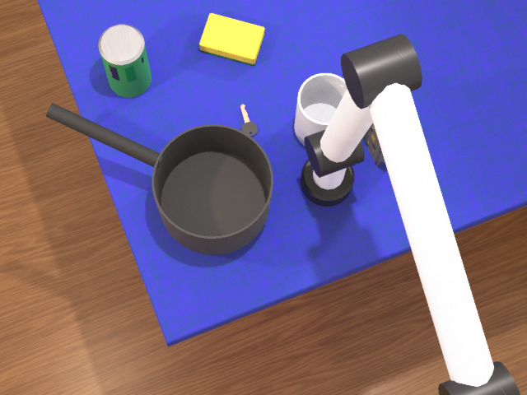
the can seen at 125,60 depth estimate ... 5 feet.
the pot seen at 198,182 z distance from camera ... 5 feet.
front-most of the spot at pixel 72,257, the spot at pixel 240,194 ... The spot at pixel 240,194.
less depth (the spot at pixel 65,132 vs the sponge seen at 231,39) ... The sponge seen at 231,39.
